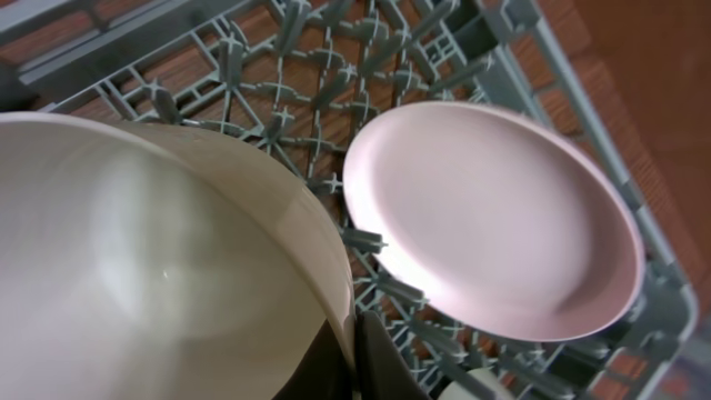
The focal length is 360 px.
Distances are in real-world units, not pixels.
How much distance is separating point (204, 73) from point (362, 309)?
9.33 inches

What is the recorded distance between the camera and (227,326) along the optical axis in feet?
0.450

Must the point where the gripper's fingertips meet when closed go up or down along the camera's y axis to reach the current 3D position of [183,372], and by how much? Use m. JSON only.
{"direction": "down", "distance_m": 0.027}

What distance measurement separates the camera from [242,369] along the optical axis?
0.129m

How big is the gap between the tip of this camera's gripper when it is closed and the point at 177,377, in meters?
0.075

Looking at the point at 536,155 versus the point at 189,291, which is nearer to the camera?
the point at 189,291

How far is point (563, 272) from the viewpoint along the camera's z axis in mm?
219

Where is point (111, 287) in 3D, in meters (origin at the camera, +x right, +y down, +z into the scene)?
(-0.085, 0.031, 0.126)

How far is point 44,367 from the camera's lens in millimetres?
107

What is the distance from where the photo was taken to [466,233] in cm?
25.0

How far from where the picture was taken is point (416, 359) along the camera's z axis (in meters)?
0.338

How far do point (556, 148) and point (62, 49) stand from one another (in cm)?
27.3

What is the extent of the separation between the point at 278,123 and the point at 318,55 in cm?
7.1

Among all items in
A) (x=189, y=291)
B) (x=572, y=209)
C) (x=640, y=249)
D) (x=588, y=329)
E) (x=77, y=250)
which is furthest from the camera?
(x=588, y=329)

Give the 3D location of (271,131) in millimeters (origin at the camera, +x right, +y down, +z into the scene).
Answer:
(-65, -54, 292)

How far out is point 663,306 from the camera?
0.342 meters

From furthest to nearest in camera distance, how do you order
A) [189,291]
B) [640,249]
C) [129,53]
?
[129,53], [640,249], [189,291]

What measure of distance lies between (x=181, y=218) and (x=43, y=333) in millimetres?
52

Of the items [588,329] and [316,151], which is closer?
[588,329]

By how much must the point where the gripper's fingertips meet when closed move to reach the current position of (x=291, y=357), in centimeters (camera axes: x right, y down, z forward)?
(-2.1, 2.0, 2.9)

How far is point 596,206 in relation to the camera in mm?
176

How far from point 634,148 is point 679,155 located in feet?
0.146

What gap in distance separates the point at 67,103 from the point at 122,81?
0.039 m

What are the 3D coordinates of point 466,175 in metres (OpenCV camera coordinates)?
(0.070, -0.014, 0.221)

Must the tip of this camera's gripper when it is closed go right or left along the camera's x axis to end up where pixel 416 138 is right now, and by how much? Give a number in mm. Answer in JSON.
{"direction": "right", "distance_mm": 40}

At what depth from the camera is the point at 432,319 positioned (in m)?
0.339

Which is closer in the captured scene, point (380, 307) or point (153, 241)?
point (153, 241)
